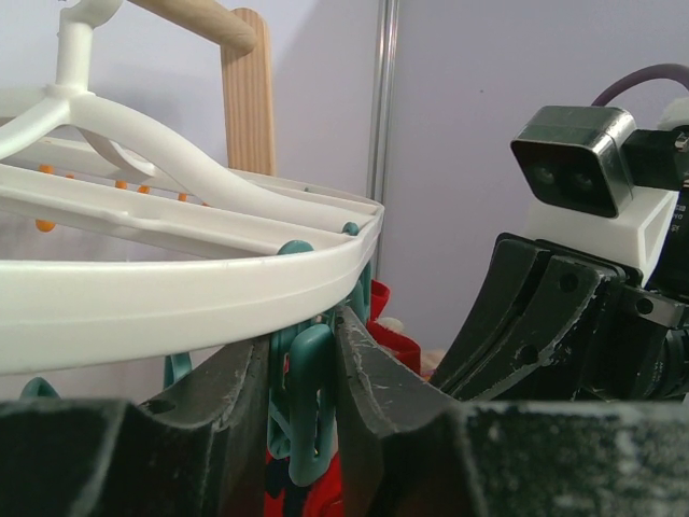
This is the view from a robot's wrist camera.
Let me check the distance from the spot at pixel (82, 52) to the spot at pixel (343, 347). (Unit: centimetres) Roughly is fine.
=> approx. 21 centimetres
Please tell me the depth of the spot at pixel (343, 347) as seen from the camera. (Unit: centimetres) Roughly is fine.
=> approx. 11 centimetres
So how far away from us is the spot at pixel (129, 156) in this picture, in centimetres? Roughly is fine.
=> approx. 24 centimetres
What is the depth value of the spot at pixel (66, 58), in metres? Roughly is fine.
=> approx. 0.22 metres
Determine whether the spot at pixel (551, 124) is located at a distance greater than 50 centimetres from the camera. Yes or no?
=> no
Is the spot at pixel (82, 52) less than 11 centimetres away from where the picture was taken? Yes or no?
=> no
